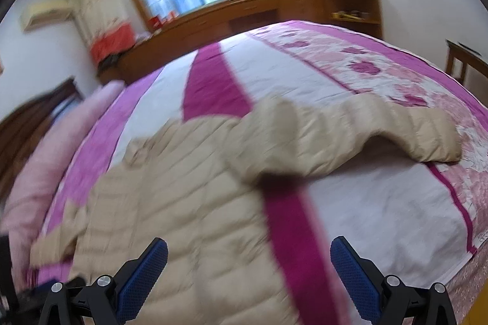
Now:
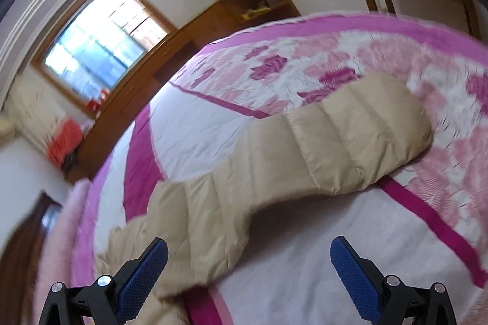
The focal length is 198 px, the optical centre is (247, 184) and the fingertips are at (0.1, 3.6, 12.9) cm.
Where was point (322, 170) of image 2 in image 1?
[406, 138]
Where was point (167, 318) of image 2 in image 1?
[242, 200]
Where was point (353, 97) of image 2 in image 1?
[426, 115]
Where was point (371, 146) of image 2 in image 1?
[430, 142]
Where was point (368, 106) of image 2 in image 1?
[433, 124]
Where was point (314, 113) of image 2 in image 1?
[403, 110]
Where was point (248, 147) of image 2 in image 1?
[365, 103]
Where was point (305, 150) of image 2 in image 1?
[398, 124]
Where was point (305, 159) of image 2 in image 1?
[398, 128]
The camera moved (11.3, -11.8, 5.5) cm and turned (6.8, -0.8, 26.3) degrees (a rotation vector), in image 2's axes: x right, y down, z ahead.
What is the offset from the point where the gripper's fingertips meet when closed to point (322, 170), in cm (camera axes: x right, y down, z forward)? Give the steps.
Match in image 1: (406, 138)
Lens distortion: too large to triangulate
Depth ≈ 15.2 cm
Right of the camera ≈ 6.1 cm
Down from the camera ≈ -1.1 cm
From the fingertips = (right, down, depth) - fingertips = (6.1, -1.1, 15.2) - (0.1, 3.6, 12.9) = (6.0, -4.7, 2.3) cm
Between the fingers? no
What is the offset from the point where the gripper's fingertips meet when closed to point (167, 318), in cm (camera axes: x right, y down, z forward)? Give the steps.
Match in image 1: (242, 200)
Lens distortion: too large to triangulate
Depth ≈ 18.7 cm
Right of the camera ≈ -9.9 cm
Down from the camera ≈ 16.5 cm
From the fingertips = (right, down, depth) - fingertips = (-9.9, 16.5, 18.7) - (0.1, 3.6, 12.9) = (-10.0, 12.9, 5.8) cm
Between the fingers? no
